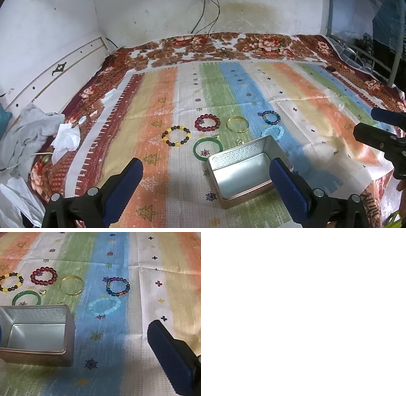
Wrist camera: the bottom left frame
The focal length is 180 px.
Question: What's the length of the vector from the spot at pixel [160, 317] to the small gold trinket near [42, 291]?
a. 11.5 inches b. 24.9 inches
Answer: a. 11.5 inches

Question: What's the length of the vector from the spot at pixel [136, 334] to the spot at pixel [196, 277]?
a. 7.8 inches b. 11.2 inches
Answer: b. 11.2 inches

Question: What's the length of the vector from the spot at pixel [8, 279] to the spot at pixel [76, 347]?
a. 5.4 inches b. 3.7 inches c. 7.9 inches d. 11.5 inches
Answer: d. 11.5 inches

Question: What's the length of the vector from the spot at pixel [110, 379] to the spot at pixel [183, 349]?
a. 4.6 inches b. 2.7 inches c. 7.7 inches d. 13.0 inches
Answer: c. 7.7 inches

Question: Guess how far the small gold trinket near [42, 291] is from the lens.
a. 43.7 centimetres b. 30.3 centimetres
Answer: a. 43.7 centimetres

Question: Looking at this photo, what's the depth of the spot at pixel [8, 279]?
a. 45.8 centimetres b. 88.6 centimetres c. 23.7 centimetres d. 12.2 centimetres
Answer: a. 45.8 centimetres

